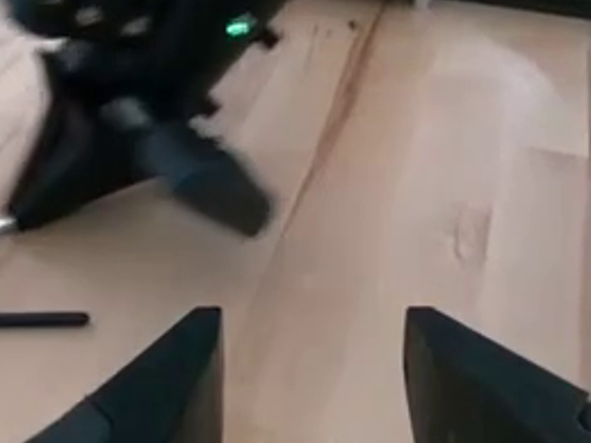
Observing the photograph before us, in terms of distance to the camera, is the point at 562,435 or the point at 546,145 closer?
the point at 562,435

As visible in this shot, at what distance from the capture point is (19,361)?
282 millimetres

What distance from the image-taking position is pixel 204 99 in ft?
1.03

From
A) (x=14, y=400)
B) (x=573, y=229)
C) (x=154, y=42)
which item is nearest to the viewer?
(x=14, y=400)

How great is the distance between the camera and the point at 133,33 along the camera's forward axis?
0.28m

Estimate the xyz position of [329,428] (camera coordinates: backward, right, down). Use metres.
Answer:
(-0.268, 0.012, 0.074)

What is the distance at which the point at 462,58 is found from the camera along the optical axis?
18.29 inches

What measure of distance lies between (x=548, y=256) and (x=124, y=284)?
0.619 feet

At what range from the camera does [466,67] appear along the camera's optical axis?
0.46 m

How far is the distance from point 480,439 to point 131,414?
37 mm

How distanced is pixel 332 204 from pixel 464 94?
0.13 meters

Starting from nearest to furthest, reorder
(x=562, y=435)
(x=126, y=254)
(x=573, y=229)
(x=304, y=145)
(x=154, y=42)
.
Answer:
(x=562, y=435) < (x=154, y=42) < (x=126, y=254) < (x=573, y=229) < (x=304, y=145)

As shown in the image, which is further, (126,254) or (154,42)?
(126,254)

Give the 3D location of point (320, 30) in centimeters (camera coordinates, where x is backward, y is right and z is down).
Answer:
(-48.3, 1.5, -12.4)

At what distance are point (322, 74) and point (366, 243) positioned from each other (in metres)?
0.14

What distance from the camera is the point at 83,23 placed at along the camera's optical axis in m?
0.27

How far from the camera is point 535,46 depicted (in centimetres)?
48.0

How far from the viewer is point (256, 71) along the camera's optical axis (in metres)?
0.45

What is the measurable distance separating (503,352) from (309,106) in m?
0.34

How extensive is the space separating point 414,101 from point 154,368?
36.5 centimetres

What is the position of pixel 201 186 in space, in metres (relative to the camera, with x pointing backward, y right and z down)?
(-0.271, -0.035, -0.013)

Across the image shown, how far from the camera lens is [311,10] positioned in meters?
0.50

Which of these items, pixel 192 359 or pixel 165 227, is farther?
pixel 165 227
